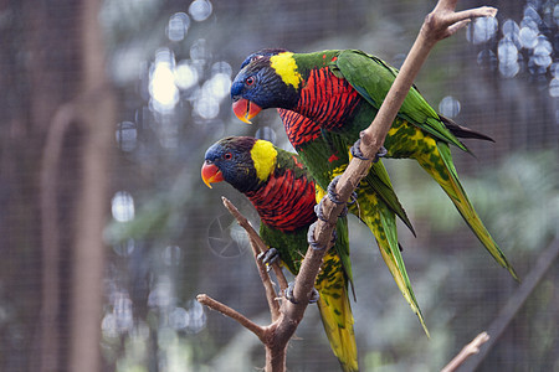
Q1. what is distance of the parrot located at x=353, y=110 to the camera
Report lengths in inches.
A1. approximately 26.5 inches

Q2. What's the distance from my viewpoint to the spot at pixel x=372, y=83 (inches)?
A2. approximately 26.3 inches

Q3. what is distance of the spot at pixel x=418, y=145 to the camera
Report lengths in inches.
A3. approximately 27.2 inches

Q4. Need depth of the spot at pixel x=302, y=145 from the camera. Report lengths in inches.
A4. approximately 28.9 inches

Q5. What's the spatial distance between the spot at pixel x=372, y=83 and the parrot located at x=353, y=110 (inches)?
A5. approximately 1.0 inches

